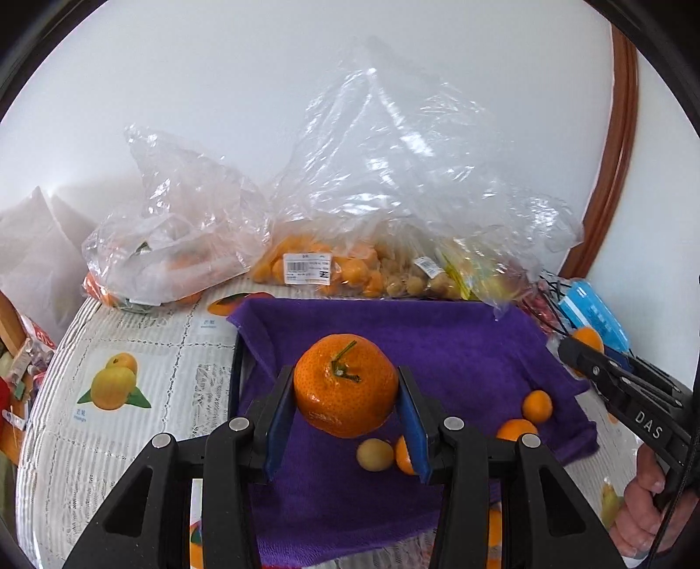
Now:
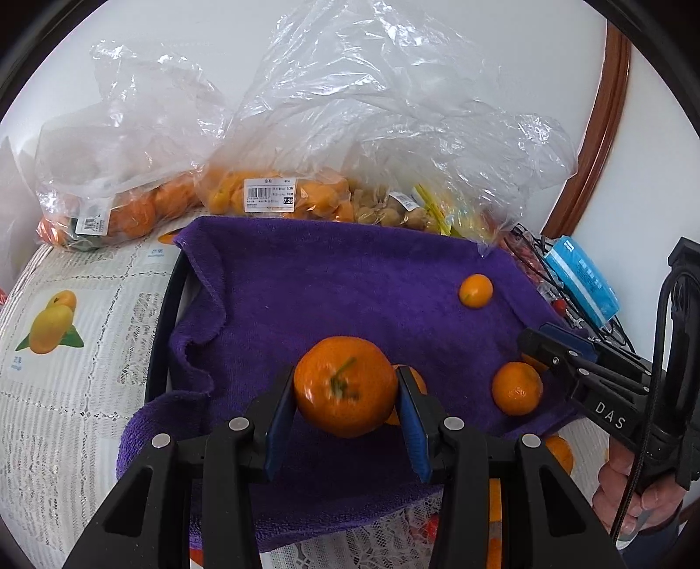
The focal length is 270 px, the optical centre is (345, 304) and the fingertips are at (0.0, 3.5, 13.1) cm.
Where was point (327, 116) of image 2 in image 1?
[357, 203]
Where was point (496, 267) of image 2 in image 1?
[510, 325]
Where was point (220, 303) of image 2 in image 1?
[272, 376]
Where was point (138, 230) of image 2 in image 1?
[187, 300]
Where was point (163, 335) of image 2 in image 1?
[232, 408]
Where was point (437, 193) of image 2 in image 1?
[457, 260]
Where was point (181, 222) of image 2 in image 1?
[226, 290]
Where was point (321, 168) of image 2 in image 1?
[353, 244]
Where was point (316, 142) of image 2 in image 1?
[348, 225]
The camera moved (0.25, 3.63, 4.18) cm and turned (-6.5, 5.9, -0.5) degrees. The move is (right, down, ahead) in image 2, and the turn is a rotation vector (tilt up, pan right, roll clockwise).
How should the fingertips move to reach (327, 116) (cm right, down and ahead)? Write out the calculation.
Match in image 1: (357, 203)
Lens distortion: too large to triangulate
Depth ≈ 18.8 cm
Right of the camera ≈ -1.5 cm
Down from the camera ≈ -15.9 cm
Offset = (right, down, depth) - fingertips = (-1.5, -15.9, 18.8) - (0.0, 3.5, 13.1) = (-1.5, -19.4, 5.7) cm
Between the fingers? no
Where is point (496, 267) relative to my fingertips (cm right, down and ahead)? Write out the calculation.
Match in image 1: (510, 325)
Lens distortion: too large to triangulate
Depth ≈ 27.8 cm
Right of the camera ≈ 17.7 cm
Down from the camera ≈ -4.3 cm
Offset = (right, down, depth) - fingertips = (17.7, -4.3, 27.8) - (0.0, 3.5, 13.1) = (17.7, -7.8, 14.7) cm
Between the fingers? no
